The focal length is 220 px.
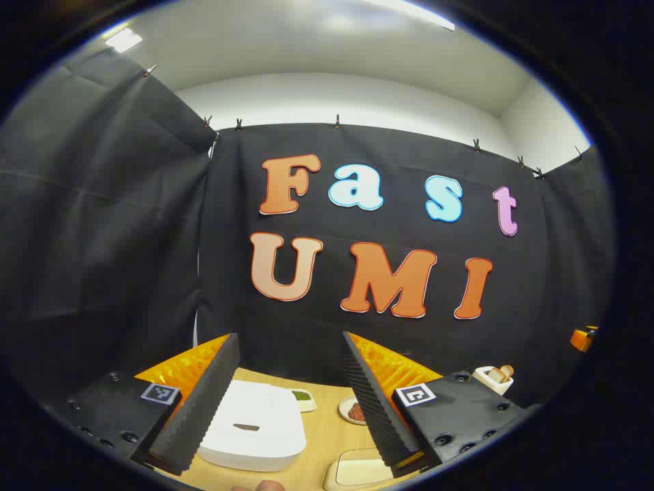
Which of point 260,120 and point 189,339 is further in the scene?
point 260,120

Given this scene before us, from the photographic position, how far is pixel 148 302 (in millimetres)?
626

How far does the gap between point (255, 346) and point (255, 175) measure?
2.999 ft

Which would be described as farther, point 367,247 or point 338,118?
point 338,118

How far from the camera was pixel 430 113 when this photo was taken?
0.969 metres

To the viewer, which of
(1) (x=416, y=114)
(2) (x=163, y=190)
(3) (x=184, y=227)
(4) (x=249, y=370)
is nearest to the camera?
(2) (x=163, y=190)

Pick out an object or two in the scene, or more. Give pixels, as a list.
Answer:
- desk (324,437)

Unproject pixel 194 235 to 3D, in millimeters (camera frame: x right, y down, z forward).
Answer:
(-634, -56, 908)

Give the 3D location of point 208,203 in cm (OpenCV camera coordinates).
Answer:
(-58.3, -24.2, 94.7)

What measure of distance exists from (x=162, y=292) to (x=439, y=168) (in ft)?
4.624

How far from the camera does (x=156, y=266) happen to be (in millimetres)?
681

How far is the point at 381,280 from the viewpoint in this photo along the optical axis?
836mm

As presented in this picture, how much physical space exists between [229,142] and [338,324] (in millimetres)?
1170

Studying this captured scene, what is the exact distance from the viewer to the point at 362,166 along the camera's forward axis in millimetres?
914

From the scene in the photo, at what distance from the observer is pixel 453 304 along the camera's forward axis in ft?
2.610

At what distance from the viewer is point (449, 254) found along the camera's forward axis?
827 mm

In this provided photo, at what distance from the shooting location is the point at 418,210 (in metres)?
0.864

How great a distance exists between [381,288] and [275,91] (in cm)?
137.4
